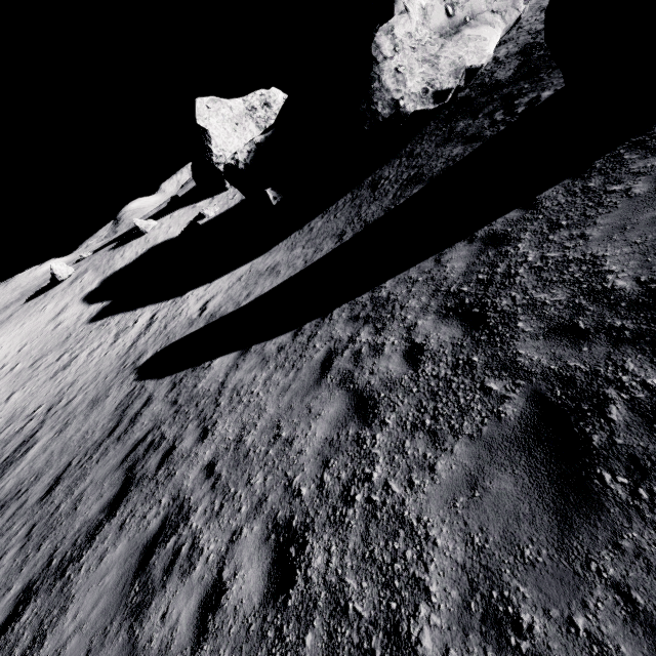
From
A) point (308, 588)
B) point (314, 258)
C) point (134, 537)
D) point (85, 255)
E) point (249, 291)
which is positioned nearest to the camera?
point (308, 588)

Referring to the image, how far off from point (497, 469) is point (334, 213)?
14.7 metres

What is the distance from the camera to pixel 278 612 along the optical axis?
10.6 feet

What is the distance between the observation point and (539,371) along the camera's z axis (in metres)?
3.60

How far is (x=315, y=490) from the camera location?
4.17 metres

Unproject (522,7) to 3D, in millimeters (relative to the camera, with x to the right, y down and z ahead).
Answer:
(9470, -15617, 15992)

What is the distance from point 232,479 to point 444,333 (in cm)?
413

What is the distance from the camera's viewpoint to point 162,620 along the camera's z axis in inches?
155

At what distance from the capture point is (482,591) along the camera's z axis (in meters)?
2.44

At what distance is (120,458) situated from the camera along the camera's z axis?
8375 millimetres

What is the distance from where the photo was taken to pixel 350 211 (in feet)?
48.3

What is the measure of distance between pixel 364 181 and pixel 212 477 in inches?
608

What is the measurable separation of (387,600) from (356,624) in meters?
0.34

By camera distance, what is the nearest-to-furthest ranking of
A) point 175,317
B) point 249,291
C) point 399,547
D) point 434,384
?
point 399,547 → point 434,384 → point 249,291 → point 175,317

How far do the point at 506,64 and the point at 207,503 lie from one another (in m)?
21.1

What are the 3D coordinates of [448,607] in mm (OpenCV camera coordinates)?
(912, 2116, 2484)

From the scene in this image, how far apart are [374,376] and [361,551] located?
2.55m

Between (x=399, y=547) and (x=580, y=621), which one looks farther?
(x=399, y=547)

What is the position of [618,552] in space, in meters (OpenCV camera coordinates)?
(1.92, 1.49, 2.17)

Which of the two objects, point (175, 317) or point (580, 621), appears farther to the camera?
point (175, 317)

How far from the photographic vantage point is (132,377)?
13242 millimetres

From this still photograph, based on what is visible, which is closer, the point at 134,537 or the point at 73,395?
the point at 134,537

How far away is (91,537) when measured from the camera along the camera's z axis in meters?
6.25
